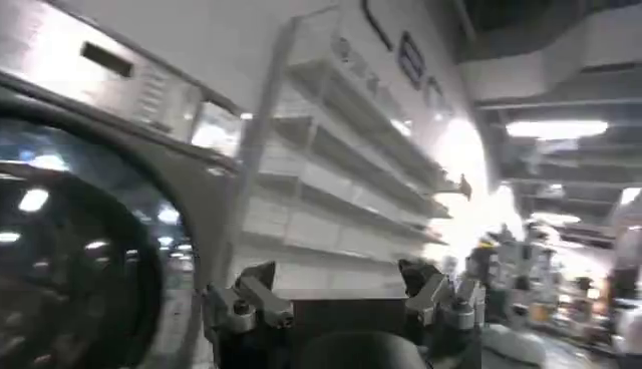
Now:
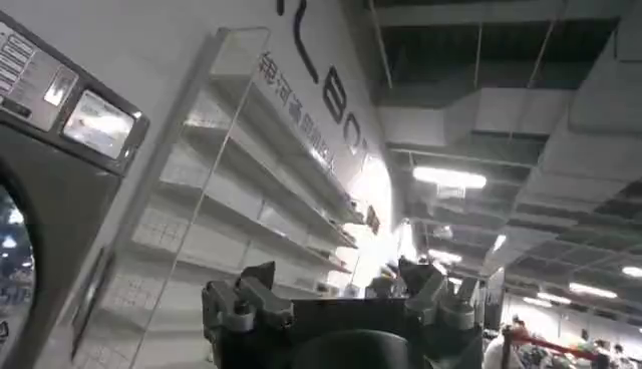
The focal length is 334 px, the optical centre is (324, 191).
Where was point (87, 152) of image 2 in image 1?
[213, 156]
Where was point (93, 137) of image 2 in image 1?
[216, 142]
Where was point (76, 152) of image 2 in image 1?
[204, 157]
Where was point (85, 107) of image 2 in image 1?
[208, 117]
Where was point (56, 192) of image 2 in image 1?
[197, 193]
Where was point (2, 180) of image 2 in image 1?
[160, 187]
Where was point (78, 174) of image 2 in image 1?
[210, 176]
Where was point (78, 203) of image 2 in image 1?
[213, 201]
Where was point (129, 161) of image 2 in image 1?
[245, 159]
